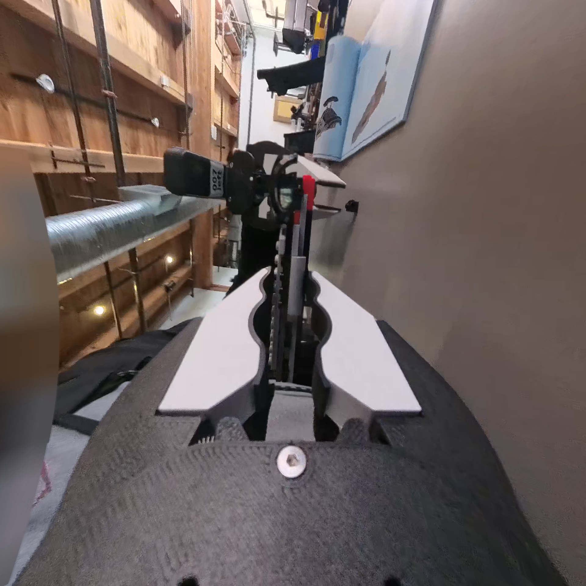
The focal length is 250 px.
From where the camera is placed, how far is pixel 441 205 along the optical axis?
11.1cm

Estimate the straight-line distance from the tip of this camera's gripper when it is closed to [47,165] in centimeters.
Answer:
337.8

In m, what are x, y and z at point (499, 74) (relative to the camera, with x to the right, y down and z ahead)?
(0.074, -0.078, 0.087)

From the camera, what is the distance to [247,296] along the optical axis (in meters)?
0.107

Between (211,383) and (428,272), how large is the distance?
0.104m

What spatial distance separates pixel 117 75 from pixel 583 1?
4.982m

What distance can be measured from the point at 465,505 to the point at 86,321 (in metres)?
4.308

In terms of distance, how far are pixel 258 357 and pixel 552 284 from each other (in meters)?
0.082

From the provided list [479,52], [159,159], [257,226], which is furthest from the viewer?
[159,159]

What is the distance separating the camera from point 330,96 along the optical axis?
0.309 metres

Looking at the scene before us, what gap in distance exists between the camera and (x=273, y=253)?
40.6 centimetres

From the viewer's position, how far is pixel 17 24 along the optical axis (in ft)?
7.100

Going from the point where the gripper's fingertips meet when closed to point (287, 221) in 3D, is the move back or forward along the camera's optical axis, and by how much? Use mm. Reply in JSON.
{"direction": "back", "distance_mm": 27}

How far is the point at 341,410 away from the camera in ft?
0.230

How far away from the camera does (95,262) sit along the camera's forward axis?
2.202 metres

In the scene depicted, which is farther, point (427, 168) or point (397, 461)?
point (427, 168)

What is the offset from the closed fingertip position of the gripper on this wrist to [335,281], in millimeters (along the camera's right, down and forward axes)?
(52, 1, 142)

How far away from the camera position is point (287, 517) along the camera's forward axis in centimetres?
4.3

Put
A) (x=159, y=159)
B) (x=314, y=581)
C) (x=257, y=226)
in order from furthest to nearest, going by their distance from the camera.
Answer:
(x=159, y=159)
(x=257, y=226)
(x=314, y=581)

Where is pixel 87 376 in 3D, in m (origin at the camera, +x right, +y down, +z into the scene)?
(-0.229, 0.093, 0.273)

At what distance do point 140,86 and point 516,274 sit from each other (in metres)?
5.532

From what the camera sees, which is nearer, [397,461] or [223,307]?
[397,461]

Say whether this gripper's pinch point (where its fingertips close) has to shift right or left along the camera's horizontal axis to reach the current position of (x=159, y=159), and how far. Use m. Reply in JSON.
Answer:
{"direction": "left", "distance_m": 2.218}

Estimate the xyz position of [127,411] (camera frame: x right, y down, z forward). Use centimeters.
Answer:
(-4.2, 3.0, 6.2)

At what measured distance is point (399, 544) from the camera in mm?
41

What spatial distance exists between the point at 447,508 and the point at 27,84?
12.971ft

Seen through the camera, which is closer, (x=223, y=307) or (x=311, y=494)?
(x=311, y=494)
